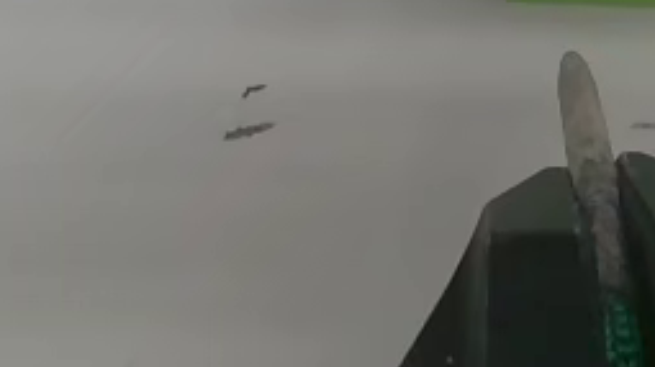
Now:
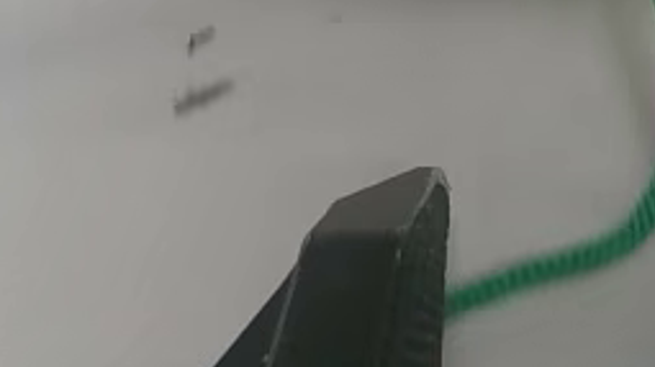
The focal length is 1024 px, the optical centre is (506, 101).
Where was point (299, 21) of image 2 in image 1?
[332, 87]
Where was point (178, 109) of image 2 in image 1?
[227, 140]
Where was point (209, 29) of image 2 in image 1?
[260, 85]
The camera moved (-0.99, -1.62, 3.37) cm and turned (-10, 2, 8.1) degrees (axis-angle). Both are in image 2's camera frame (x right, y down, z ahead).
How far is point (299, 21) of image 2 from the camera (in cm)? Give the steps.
Same point in image 1: (332, 87)
Lens distortion: small
Without the rotation = (332, 87) rotated by (10, -2, -8.1) degrees = (279, -66)
Shift in y = -66 - 21 = -87 px
Pixels from centre = -66 - 101 = -167 px
Depth = (focal length · move down - pixels from centre · move ahead) / shift = (1024 · (-1.62) - (-167) · 3.37) / (-87) = (-1658.88 - (-562.79)) / (-87) = -1096.09 / (-87) = 12.6 cm
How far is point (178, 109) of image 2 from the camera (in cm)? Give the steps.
Same point in image 1: (227, 140)
Lens distortion: small
Without the rotation = (227, 140) rotated by (10, -2, -8.1) degrees = (182, 3)
Shift in y = 3 - 109 = -106 px
Pixels from centre = 3 - 101 = -98 px
Depth = (focal length · move down - pixels from centre · move ahead) / shift = (1024 · (-1.62) - (-98) · 3.37) / (-106) = (-1658.88 - (-330.26)) / (-106) = -1328.62 / (-106) = 12.5 cm
